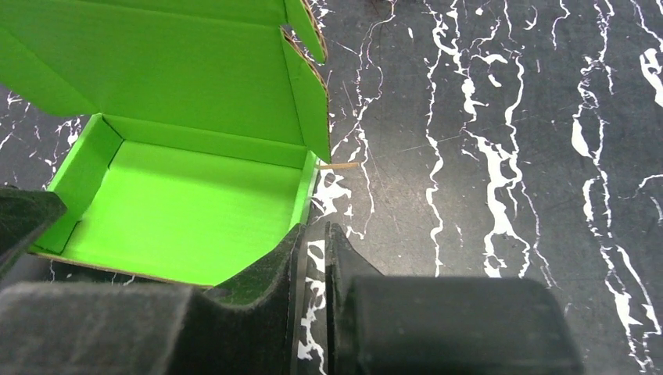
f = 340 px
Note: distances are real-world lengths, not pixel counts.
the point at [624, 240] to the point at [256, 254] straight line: 0.20 m
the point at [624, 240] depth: 0.18 m
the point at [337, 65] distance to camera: 0.23 m
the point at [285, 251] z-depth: 0.11 m
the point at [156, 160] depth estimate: 0.20 m
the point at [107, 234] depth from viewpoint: 0.18 m
